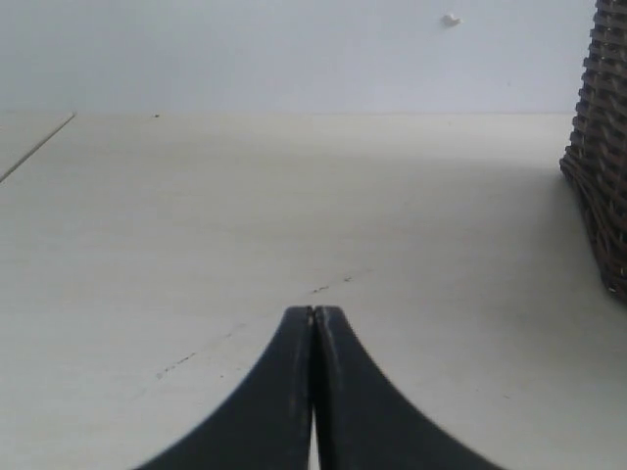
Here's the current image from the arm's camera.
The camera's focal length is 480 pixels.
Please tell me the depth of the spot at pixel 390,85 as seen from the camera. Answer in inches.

About 25.6 in.

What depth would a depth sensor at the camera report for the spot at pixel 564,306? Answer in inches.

About 14.0 in.

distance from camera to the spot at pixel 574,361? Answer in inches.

About 12.4 in.

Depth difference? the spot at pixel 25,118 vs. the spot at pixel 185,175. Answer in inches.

About 5.7 in.

